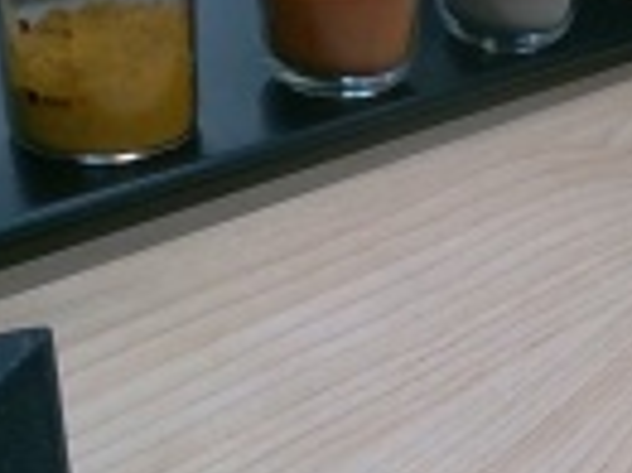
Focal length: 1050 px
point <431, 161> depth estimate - 36 cm
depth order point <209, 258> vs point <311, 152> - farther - point <311, 152>
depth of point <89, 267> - 29 cm
